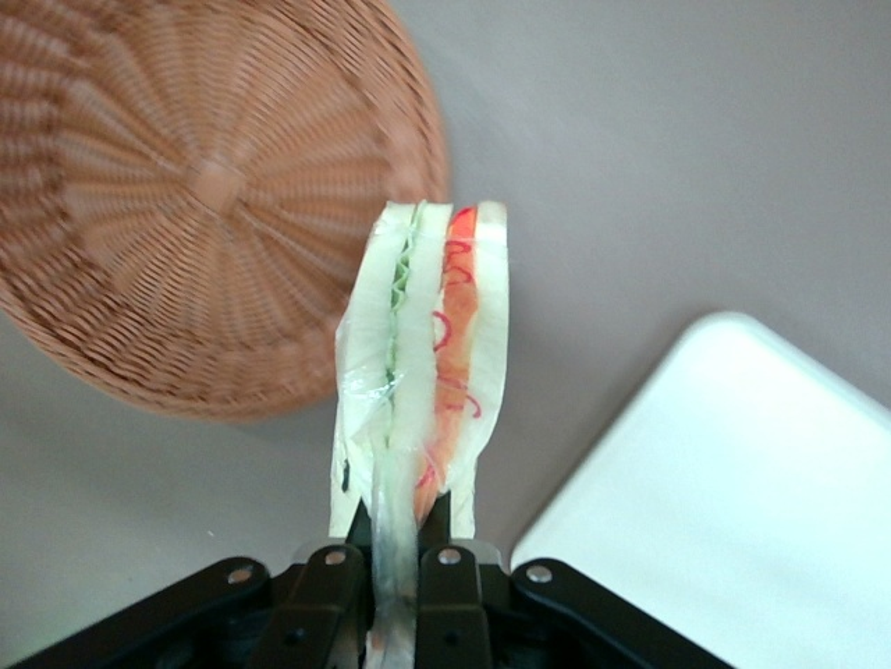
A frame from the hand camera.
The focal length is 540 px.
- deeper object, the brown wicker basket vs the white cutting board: the white cutting board
